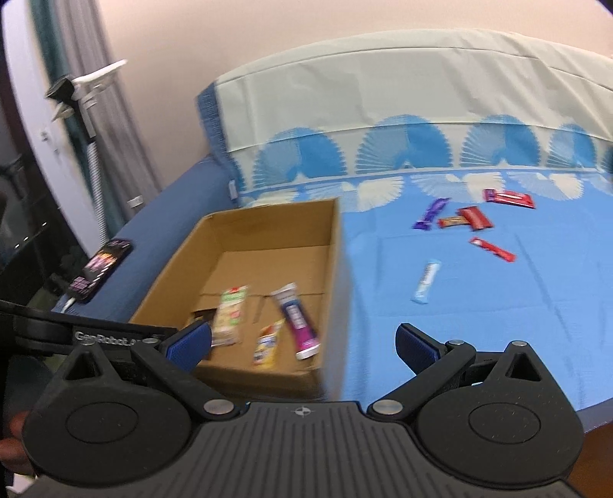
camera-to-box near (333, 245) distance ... 395 mm
